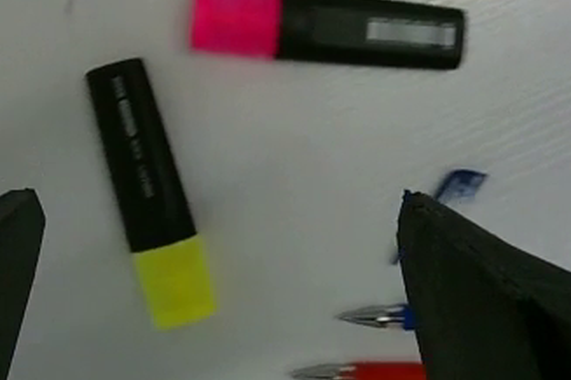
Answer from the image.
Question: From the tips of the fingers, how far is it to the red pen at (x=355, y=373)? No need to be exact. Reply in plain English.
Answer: 16 cm, roughly.

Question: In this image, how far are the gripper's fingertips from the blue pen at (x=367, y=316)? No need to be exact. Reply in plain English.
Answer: 15 cm in a straight line.

